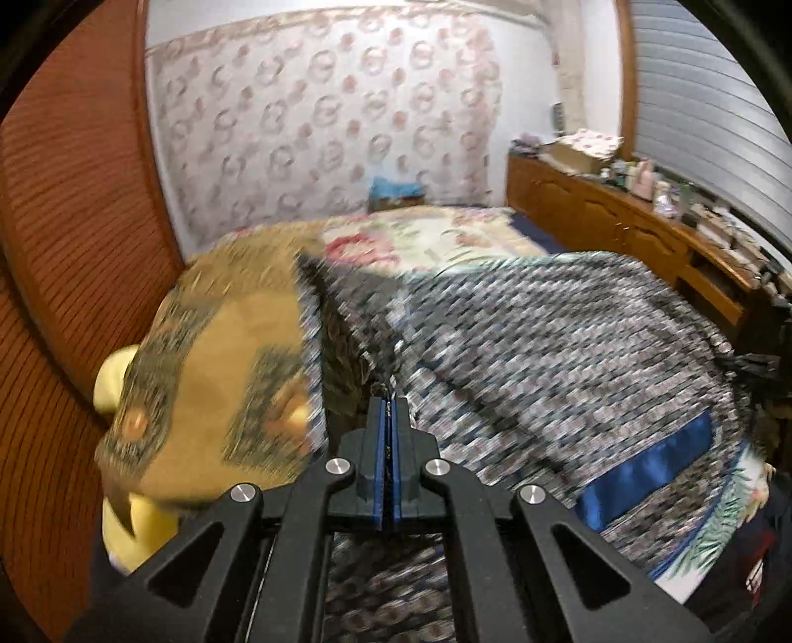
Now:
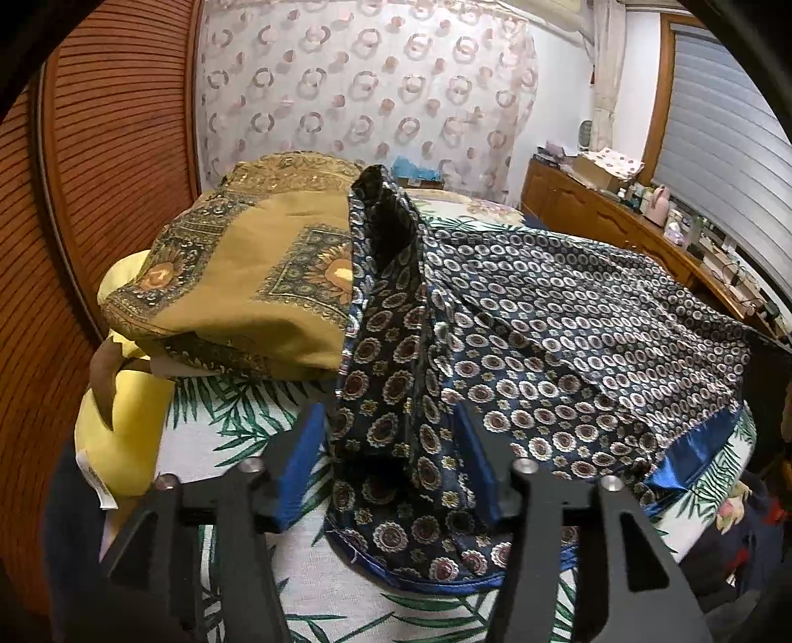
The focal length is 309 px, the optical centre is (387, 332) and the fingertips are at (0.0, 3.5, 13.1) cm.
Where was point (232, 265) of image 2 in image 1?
[196, 413]
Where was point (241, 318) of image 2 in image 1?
[211, 487]
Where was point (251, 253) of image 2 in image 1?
[210, 395]
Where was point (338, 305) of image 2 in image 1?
[297, 461]
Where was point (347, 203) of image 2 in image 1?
[298, 308]
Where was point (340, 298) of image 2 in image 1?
[298, 452]
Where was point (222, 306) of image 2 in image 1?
[193, 472]
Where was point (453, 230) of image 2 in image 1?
[431, 286]
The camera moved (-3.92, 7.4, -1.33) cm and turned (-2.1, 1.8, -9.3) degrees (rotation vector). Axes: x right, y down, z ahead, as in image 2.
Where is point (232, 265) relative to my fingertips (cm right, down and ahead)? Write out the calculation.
Match in image 1: (196, 413)
Lens distortion: too large to triangulate
Depth ≈ 19.2 cm
Right of the camera ≈ -10.8 cm
Down from the camera ≈ -4.7 cm
Offset = (right, down, depth) - fingertips = (-10.8, -4.7, 19.2) - (0.0, 3.5, 13.1) = (-10.8, -8.2, 6.1) cm
Would closing now pinch that exact spot? no
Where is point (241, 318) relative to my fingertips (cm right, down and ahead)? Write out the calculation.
Match in image 1: (211, 487)
Lens distortion: too large to triangulate
Depth ≈ 15.2 cm
Right of the camera ≈ -7.8 cm
Down from the camera ≈ -0.7 cm
Offset = (right, down, depth) - fingertips = (-7.8, -0.7, 15.2) - (0.0, 3.5, 13.1) = (-7.8, -4.2, 2.1) cm
Would closing now pinch that exact spot? no
